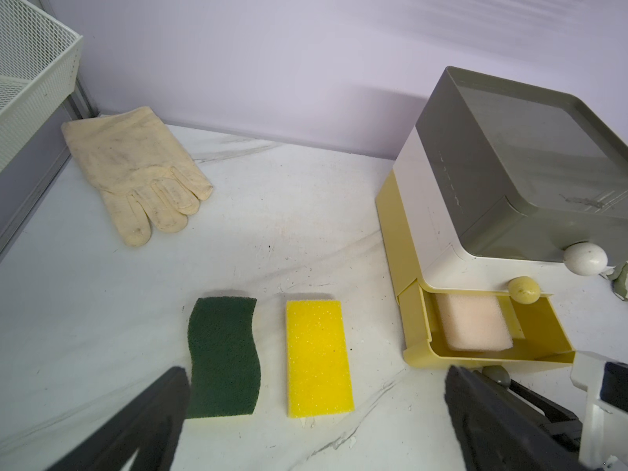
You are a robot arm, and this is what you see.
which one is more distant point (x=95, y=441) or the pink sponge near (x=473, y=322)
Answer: the pink sponge near (x=473, y=322)
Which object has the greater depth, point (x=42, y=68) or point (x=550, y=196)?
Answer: point (x=42, y=68)
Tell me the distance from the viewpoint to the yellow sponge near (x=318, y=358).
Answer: 29.9 cm
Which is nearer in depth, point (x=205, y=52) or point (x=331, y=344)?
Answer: point (x=331, y=344)
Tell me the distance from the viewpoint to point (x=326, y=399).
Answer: 28.0 cm
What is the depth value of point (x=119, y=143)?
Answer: 42.1 cm
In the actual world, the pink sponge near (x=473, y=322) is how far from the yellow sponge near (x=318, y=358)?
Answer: 18.5 cm
